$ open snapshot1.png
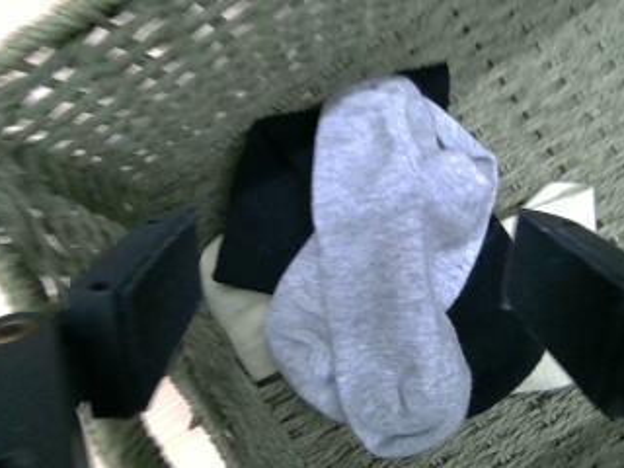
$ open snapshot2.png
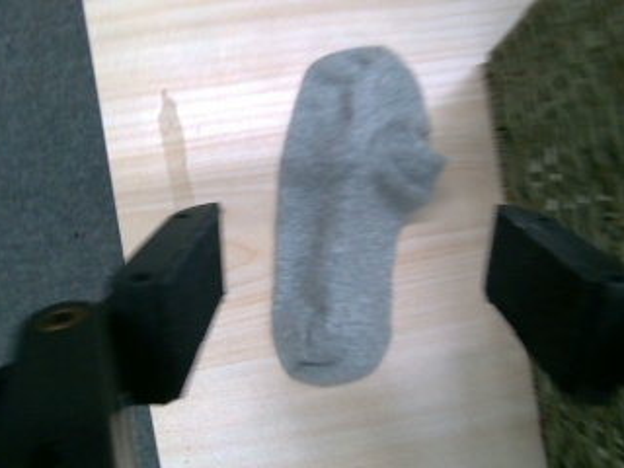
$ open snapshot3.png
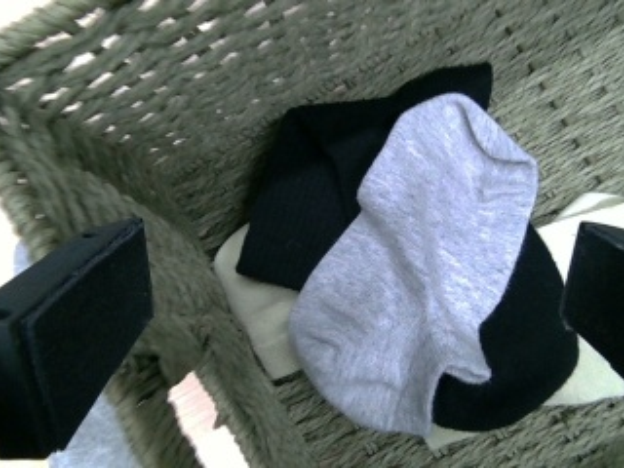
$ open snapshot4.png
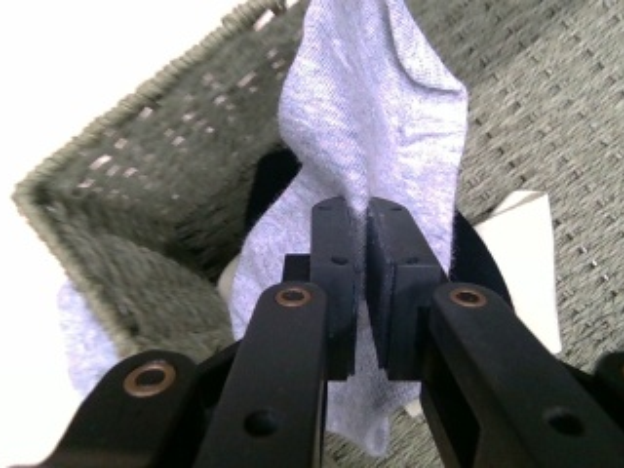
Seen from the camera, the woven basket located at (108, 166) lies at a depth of 17 centimeters.
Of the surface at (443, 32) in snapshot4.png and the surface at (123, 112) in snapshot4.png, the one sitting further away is the surface at (443, 32) in snapshot4.png.
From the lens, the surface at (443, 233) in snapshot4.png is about 13 centimeters away.
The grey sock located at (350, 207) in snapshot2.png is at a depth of 18 centimeters.
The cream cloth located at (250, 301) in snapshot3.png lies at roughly 19 centimeters from the camera.
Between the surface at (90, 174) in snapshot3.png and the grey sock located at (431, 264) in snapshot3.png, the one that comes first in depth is the surface at (90, 174) in snapshot3.png.
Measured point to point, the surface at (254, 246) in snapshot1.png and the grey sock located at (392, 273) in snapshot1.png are 7 centimeters apart.
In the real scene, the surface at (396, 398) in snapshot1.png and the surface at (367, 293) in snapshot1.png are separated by 4 centimeters, point to point.
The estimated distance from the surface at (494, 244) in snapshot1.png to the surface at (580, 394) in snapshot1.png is 9 centimeters.
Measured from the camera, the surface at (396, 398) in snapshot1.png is 15 centimeters away.
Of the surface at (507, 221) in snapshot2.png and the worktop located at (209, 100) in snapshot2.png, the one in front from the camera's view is the surface at (507, 221) in snapshot2.png.
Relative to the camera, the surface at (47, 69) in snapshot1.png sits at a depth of 12 centimeters.
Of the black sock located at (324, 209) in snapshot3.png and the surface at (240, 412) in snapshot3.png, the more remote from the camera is the black sock located at (324, 209) in snapshot3.png.
